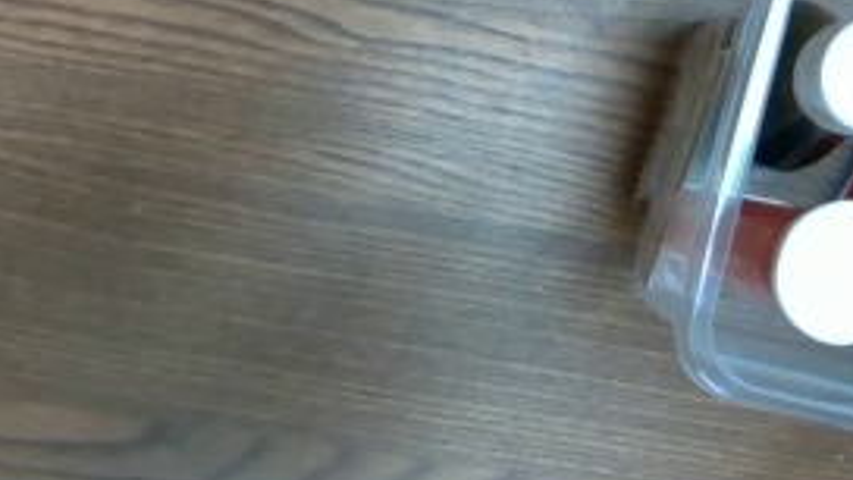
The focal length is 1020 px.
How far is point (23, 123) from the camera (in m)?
0.35
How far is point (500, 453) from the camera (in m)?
0.38
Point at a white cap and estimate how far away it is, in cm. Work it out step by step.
Position in the image: (842, 271)
Edges: (845, 202), (845, 343)
Apparent size = 343 − 202 = 141 px
Physical size ≈ 3.4 cm
Distance = focal length × physical size ÷ apparent size = 1020 × 3.4 ÷ 141 = 24.6 cm
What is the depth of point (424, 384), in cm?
37.7
